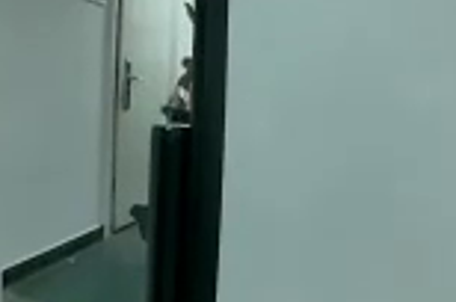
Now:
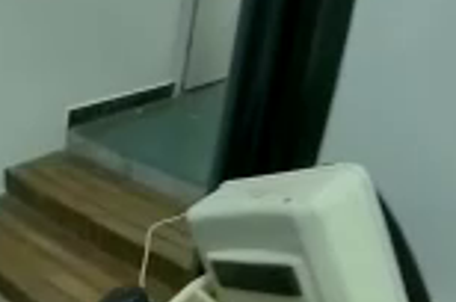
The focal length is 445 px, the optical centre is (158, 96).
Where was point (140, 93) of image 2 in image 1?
[71, 241]
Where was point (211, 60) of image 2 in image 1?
[134, 193]
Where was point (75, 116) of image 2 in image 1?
[8, 276]
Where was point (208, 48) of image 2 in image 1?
[130, 184]
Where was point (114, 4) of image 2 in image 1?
[35, 158]
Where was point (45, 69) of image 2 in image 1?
out of view
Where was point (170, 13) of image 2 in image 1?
[90, 158]
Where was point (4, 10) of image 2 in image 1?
out of view
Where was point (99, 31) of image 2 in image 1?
[23, 186]
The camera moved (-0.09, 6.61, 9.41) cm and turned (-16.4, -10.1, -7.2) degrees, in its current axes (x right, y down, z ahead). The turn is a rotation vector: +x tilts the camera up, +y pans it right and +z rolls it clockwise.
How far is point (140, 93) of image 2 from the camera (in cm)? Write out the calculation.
Match in image 1: (71, 241)
Lens distortion: too large to triangulate
Depth ≈ 240.3 cm
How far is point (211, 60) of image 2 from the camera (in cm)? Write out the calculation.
Match in image 1: (134, 193)
Lens distortion: small
With the camera's turn undone = (134, 193) rotated by (16.4, 10.1, 7.2) degrees = (209, 65)
Parallax in y = 65 − 60 = 5 px, too small to triangulate
Depth ≈ 296.9 cm
